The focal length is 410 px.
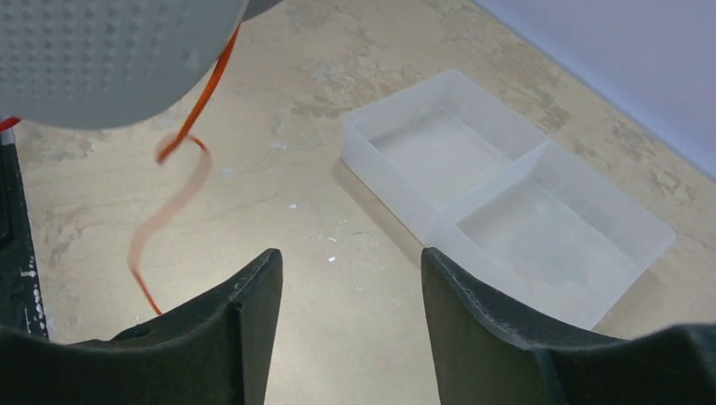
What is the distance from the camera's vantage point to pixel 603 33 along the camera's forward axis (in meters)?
0.591

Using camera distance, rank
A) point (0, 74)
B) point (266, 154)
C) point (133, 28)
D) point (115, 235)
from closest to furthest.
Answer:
point (133, 28)
point (0, 74)
point (115, 235)
point (266, 154)

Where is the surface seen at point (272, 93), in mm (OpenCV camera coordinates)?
(-108, -137, 513)

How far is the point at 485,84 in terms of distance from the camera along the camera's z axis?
1.884ft

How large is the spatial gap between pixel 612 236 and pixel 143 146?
50.6 cm

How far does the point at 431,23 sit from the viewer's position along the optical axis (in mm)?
663

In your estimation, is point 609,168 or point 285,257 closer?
point 285,257

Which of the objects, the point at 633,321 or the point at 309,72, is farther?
the point at 309,72

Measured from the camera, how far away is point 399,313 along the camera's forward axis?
35.1 centimetres

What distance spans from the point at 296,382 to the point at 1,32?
0.276 meters

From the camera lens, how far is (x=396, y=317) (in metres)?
0.348

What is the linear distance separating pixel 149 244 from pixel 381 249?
21.5cm

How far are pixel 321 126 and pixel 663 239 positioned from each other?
1.202 ft

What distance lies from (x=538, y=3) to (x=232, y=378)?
0.748 meters

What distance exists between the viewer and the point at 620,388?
4.3 cm

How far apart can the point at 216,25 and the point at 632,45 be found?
2.127 ft

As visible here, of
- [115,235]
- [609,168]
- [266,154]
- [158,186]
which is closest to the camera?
[115,235]

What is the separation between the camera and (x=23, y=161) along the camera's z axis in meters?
0.410

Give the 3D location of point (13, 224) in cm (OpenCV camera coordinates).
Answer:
(-31.3, 2.0, 36.1)

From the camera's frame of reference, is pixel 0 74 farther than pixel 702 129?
No

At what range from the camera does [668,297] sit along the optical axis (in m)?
0.390

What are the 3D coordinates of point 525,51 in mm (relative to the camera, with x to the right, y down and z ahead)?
(263, -236, 641)

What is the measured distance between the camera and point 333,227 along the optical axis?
399 millimetres
